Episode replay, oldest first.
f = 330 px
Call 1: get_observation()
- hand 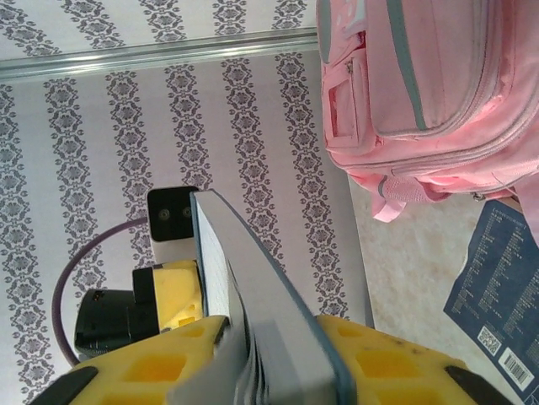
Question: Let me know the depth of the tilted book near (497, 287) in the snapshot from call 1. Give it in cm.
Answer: 34.6cm.

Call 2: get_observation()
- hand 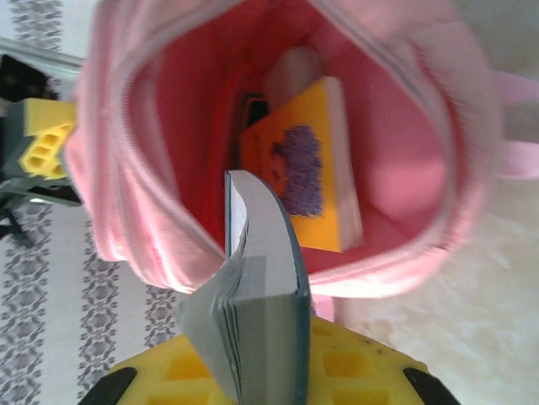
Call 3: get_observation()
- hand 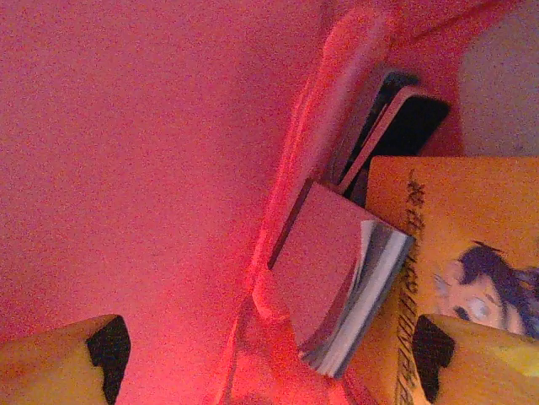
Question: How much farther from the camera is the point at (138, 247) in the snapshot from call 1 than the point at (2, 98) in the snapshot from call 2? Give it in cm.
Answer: 46.4cm.

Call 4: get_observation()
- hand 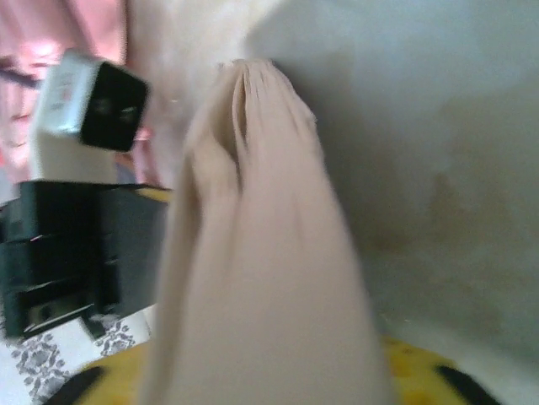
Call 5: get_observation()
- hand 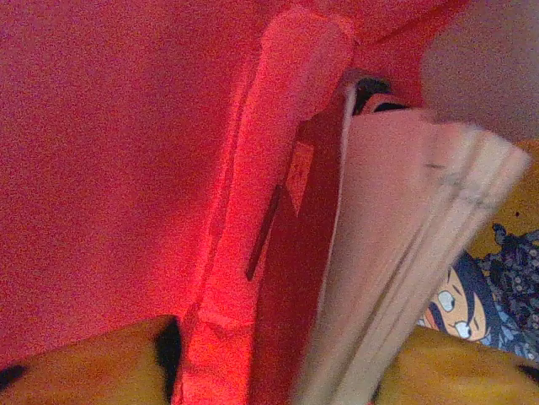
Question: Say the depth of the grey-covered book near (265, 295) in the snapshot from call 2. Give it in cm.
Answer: 5.4cm.

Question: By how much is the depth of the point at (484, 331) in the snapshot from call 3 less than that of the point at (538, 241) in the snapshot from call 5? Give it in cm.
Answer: 2.5cm.

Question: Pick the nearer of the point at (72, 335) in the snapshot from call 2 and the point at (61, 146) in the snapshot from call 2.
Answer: The point at (61, 146) in the snapshot from call 2.

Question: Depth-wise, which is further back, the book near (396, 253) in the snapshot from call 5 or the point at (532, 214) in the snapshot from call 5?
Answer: The point at (532, 214) in the snapshot from call 5.

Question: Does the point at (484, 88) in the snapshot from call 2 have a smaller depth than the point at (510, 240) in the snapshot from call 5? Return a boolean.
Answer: False

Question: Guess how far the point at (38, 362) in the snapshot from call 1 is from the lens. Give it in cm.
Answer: 71.4cm.

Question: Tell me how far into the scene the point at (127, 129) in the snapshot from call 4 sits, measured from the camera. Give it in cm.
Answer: 18.3cm.

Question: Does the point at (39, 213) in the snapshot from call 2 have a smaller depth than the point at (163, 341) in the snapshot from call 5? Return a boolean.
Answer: False

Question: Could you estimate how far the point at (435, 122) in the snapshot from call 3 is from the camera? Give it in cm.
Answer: 14.9cm.

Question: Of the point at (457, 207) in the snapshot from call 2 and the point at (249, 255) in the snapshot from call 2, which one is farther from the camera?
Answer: The point at (457, 207) in the snapshot from call 2.

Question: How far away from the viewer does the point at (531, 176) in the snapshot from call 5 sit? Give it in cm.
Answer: 10.5cm.

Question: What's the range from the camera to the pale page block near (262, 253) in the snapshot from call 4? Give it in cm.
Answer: 7.5cm.

